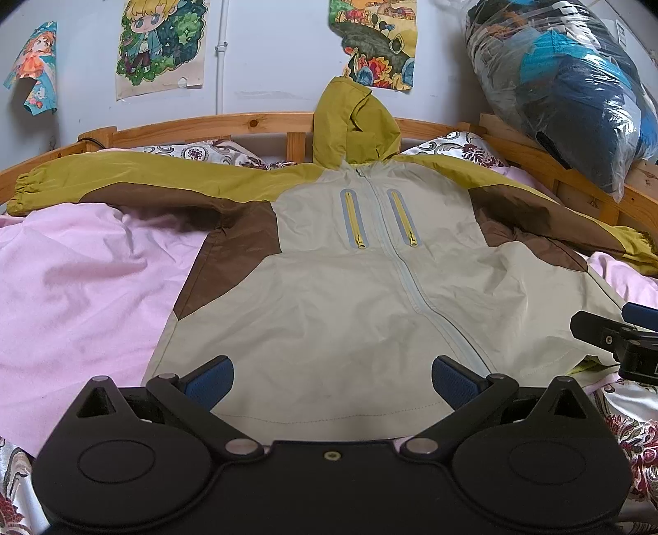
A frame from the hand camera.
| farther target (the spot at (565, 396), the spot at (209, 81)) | The spot at (209, 81). |
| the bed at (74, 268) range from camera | 241 millimeters. |
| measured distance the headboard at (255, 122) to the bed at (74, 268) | 570 millimeters. |
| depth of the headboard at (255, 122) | 661 millimeters. |
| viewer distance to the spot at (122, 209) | 357 millimeters. |
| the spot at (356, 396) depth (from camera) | 227 millimeters. |
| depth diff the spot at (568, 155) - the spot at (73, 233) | 148 millimeters. |
